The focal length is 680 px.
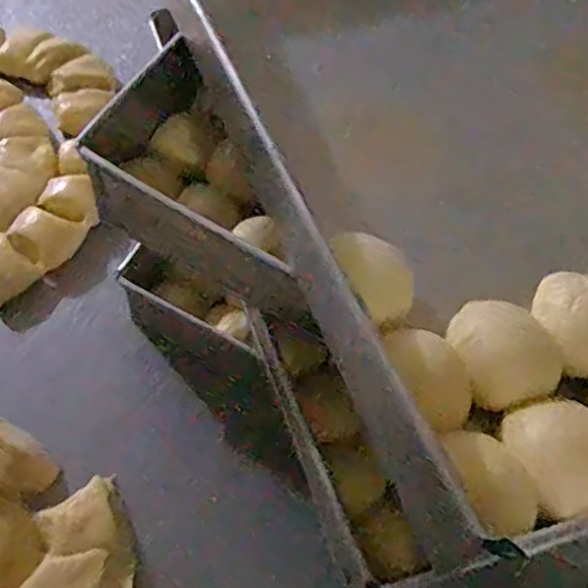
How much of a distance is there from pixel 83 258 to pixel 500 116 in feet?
1.184

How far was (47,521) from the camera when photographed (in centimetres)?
41.1

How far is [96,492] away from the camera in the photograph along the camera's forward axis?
0.422m

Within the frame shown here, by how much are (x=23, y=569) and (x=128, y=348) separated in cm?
16.7

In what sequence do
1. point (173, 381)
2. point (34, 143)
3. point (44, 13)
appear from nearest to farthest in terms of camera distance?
point (173, 381) < point (34, 143) < point (44, 13)

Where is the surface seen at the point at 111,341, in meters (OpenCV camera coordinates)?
(-0.139, 0.036, 0.498)

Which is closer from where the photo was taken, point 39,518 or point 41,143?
point 39,518

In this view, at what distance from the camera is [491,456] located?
240mm

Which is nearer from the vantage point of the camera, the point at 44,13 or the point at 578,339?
the point at 578,339

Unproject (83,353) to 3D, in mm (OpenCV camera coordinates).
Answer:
(-161, 45, 497)

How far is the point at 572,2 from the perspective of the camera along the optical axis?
0.538m

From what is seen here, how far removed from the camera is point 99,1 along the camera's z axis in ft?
2.307

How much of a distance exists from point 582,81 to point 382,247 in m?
0.370

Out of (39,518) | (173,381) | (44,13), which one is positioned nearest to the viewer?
(39,518)

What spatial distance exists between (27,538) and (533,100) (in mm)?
503

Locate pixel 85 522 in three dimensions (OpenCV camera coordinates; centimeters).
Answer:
(-13.2, 14.3, 40.9)

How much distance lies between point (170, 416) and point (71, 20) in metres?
0.462

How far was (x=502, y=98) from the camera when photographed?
22.68 inches

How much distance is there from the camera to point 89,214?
53.3cm

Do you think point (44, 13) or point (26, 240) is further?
point (44, 13)

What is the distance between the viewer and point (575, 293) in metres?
0.274

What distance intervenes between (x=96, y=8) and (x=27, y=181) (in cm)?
26.3

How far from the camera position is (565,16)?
21.39 inches
